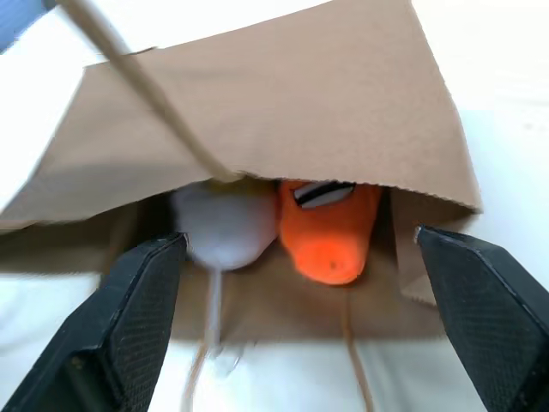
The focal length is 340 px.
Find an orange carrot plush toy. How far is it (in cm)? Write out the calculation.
Position in the image: (328, 216)
Endpoints: (280, 228), (370, 236)
Span in the image = √((370 - 280)² + (236 - 228)²) = 90 px
Actual span ≈ 4.8 cm
Depth = focal length × actual span / span in the image = 340 × 4.8 / 90 = 18.1 cm
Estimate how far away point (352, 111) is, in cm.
14.5
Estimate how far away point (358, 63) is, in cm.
16.7
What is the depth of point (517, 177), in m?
0.214
